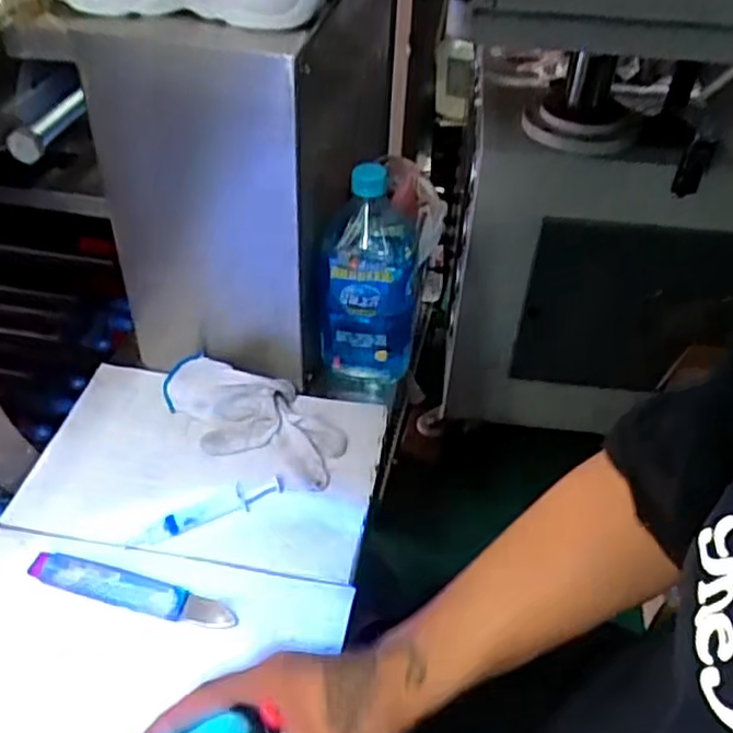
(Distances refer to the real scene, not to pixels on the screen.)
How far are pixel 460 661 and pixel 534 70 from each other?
3.816 ft

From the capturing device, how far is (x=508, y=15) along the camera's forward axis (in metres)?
0.815

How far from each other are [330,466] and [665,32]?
645 millimetres

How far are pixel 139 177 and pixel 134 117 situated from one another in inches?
2.01

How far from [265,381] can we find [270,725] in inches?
12.69

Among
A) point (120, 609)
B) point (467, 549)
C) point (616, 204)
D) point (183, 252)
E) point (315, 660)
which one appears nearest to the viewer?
point (315, 660)

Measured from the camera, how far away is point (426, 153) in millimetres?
2476

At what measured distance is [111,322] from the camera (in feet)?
2.700

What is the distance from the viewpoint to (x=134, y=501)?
611mm

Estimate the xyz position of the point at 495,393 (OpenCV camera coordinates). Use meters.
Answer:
(0.262, 0.055, 1.488)

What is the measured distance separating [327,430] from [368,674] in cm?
26.8

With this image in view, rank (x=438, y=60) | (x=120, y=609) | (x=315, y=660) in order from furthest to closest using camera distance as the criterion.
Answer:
1. (x=438, y=60)
2. (x=120, y=609)
3. (x=315, y=660)

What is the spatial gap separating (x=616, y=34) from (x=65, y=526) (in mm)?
768

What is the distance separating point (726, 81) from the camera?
1262 mm

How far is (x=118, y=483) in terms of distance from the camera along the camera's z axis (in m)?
0.624

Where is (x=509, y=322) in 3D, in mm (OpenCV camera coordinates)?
(270, -83, 1386)

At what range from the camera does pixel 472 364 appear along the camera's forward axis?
1452 mm

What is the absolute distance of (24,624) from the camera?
53.5 centimetres

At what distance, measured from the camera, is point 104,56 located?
0.515 meters

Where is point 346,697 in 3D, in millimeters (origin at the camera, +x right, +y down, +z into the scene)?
(-12, 196, 427)

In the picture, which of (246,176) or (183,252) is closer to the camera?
(246,176)

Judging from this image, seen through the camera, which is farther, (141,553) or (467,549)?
(467,549)

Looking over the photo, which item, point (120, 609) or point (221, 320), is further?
point (221, 320)
